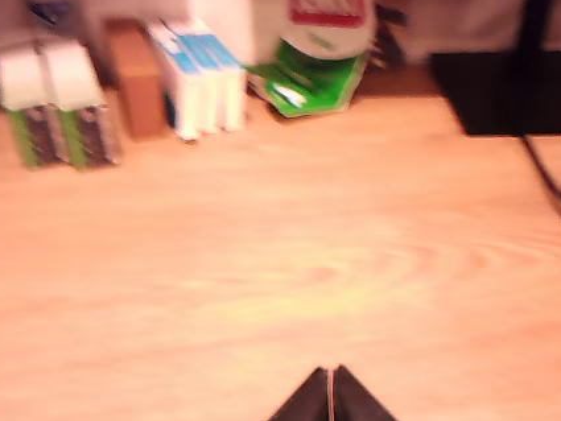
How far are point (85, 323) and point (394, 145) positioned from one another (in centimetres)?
27.5

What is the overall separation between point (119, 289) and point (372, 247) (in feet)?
0.496

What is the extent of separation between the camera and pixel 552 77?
1.893 feet

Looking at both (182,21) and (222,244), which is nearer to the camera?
(222,244)

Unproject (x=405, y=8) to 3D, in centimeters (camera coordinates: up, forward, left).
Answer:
(19.8, 60.2, -12.4)

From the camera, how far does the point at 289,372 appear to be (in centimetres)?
28.3

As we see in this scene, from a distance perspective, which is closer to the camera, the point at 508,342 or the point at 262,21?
the point at 508,342

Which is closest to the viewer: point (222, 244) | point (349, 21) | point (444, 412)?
point (444, 412)

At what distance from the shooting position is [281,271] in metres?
0.349

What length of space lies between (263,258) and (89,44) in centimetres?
30.7

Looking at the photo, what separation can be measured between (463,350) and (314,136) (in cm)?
25.0

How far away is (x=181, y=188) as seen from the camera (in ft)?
1.404

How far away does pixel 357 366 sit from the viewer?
0.934ft

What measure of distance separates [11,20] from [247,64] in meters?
0.201

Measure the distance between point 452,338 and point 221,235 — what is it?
15.8cm

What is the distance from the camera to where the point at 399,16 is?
23.82 inches

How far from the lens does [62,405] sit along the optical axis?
0.272m

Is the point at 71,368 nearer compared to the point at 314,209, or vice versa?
the point at 71,368

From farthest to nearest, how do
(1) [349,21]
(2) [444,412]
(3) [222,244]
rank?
1. (1) [349,21]
2. (3) [222,244]
3. (2) [444,412]

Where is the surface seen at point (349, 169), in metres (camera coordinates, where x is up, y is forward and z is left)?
(0.031, 0.446, -0.051)

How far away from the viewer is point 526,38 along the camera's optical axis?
571mm

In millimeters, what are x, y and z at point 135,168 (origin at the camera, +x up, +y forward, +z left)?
(31, 453, 107)

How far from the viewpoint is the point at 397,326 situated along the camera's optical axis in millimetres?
307
